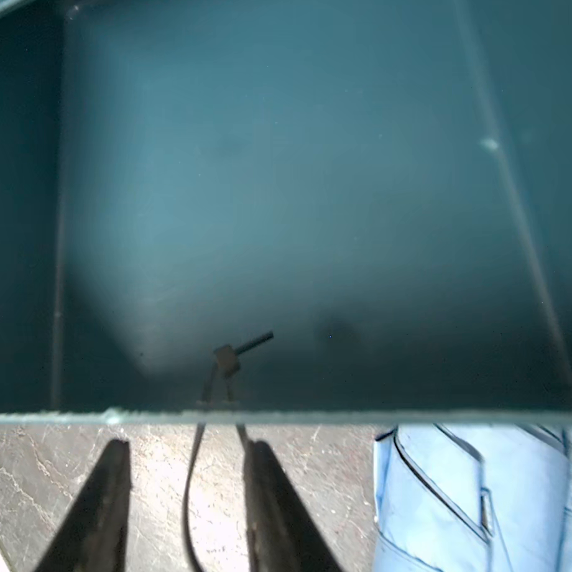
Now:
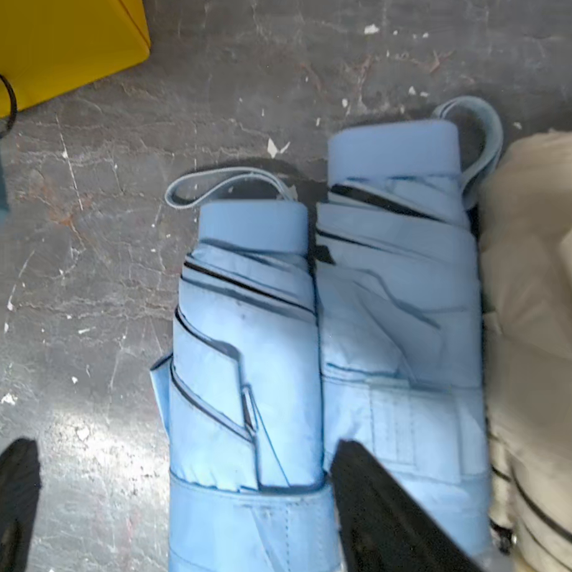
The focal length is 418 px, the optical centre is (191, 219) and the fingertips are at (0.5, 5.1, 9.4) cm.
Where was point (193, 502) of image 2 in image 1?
out of view
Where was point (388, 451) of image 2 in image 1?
out of view
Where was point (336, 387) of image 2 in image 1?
out of view
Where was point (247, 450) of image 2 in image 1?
[481, 549]
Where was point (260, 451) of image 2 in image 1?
[494, 555]
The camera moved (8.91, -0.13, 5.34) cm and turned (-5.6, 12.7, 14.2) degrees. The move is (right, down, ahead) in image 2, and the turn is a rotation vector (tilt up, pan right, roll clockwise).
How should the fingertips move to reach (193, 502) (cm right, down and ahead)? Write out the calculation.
Match in image 1: out of view, so can't triangulate
Depth ≈ 17.7 cm
Right of the camera ≈ 0.1 cm
Down from the camera ≈ 11.1 cm
Offset = (right, down, depth) - fingertips = (0.1, 11.1, 17.7) - (0.5, 5.1, 9.4) = (-0.4, 6.0, 8.3) cm
Between the fingers? no
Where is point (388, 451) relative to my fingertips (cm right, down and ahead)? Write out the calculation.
Match in image 1: out of view, so can't triangulate
Depth ≈ 16.0 cm
Right of the camera ≈ 7.6 cm
Down from the camera ≈ 8.3 cm
Offset = (right, down, depth) - fingertips = (7.6, 8.3, 16.0) - (0.5, 5.1, 9.4) = (7.1, 3.2, 6.6) cm
Between the fingers? no
